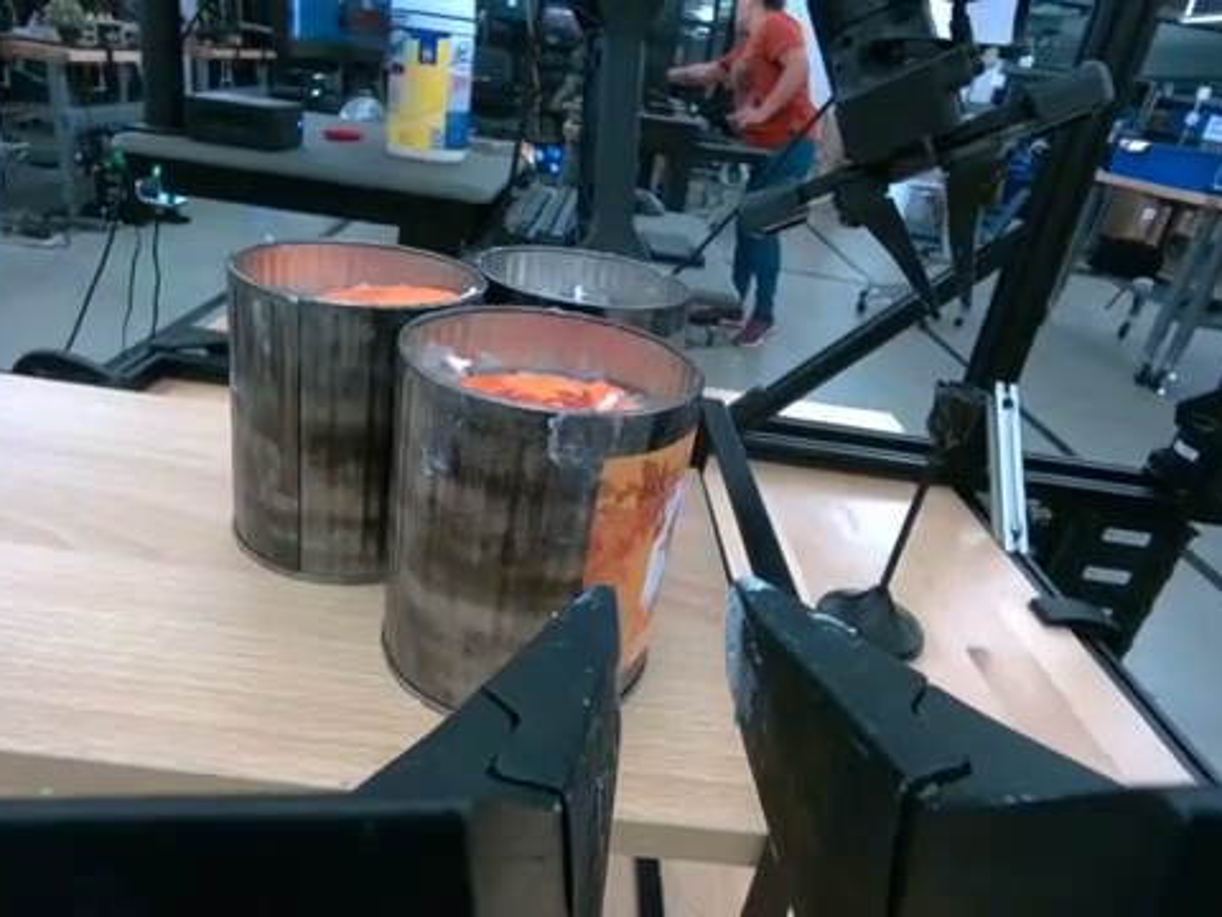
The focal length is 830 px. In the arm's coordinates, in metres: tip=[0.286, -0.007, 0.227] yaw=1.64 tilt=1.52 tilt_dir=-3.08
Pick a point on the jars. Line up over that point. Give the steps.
Jars: at (530, 510)
Going straight down, the gripper lands: below the picture
Error right in the picture ≈ -0.020 m
Error up in the picture ≈ 0.066 m
Picture right, in the arm's axes = (cos(yaw), sin(yaw)) = (cos(1.64), sin(1.64)) = (-0.069, 0.998)
Picture up, in the arm's axes = (-sin(yaw), cos(yaw)) = (-0.998, -0.069)
Move = error right · picture right + error up · picture up = -0.020 · (-0.069, 0.998) + 0.066 · (-0.998, -0.069) = (-0.064, -0.025) m
Target = tip + move = (0.286, -0.007) + (-0.064, -0.025) = (0.222, -0.032) m
Distance to move = √((-0.064)² + (-0.025)²) = 0.069 m
Lined up already (within 0.02 m)? 0.069 ≥ 0.02, so no
